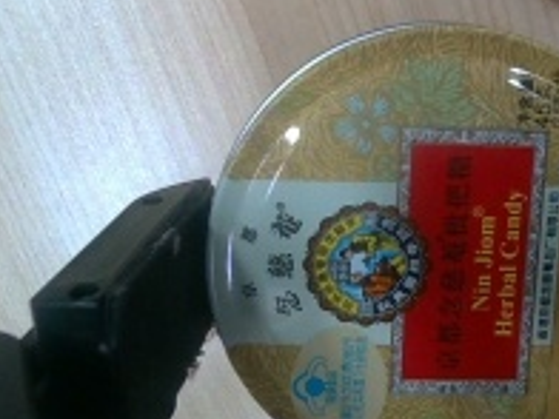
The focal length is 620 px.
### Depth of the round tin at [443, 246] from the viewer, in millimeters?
The camera is 79 millimeters from the round tin at [443, 246].

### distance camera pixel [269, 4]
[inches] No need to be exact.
Its depth is about 7 inches.

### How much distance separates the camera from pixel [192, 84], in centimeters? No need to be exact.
Maybe 18 centimeters.

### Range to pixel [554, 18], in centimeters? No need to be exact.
Close to 18 centimeters.

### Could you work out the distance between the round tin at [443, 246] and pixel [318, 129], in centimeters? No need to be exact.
They're about 2 centimeters apart.

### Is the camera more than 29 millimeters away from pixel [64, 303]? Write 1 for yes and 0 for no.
1

